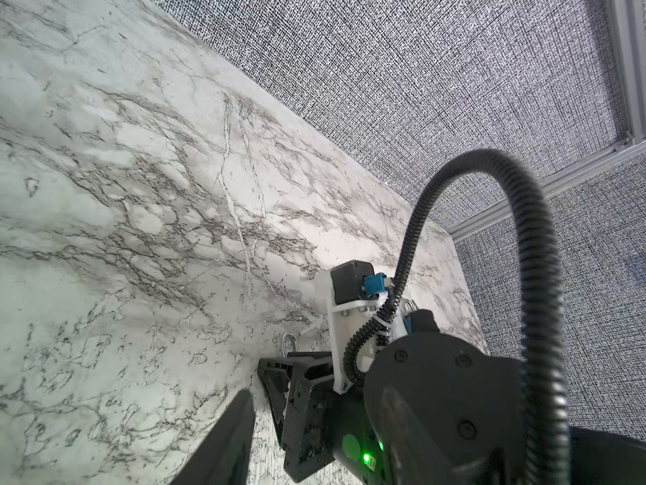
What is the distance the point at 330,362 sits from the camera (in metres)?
0.227

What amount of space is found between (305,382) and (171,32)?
483 millimetres

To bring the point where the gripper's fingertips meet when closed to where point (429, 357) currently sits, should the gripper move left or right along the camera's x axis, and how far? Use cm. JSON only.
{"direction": "right", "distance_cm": 5.4}

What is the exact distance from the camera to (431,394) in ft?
0.383

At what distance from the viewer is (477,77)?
569 millimetres

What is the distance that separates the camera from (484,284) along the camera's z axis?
0.842 m

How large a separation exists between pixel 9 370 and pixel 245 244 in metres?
0.209

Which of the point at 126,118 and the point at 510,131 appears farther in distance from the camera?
the point at 510,131

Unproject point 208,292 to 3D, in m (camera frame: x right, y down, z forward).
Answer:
(-0.118, 0.048, 0.273)

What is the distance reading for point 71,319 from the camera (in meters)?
0.194

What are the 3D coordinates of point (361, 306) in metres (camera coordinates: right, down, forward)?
(0.030, 0.047, 0.213)

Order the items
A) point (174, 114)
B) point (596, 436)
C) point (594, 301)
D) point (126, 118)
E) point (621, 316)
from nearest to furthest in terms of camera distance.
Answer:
point (596, 436) → point (126, 118) → point (174, 114) → point (621, 316) → point (594, 301)

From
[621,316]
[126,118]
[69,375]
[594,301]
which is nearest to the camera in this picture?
[69,375]

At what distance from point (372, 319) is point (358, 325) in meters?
0.017

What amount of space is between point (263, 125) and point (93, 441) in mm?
421

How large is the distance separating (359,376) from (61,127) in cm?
33.0

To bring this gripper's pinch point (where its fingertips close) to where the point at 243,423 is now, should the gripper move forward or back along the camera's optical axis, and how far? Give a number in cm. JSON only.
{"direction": "back", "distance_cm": 2.2}

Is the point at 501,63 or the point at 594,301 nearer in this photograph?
the point at 501,63

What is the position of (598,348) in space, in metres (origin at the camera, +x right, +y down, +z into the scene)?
(0.621, 0.225, 0.621)

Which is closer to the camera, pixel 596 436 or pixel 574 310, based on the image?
pixel 596 436

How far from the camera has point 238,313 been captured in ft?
0.936

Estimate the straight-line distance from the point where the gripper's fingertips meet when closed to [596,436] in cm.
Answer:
12.3

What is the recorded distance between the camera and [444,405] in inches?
4.39

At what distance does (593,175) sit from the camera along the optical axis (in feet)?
2.414

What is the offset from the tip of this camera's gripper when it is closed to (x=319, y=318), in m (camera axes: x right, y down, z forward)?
(-0.002, 0.042, 0.268)

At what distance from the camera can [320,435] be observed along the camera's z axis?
195 mm

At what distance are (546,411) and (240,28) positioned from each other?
58.5 centimetres
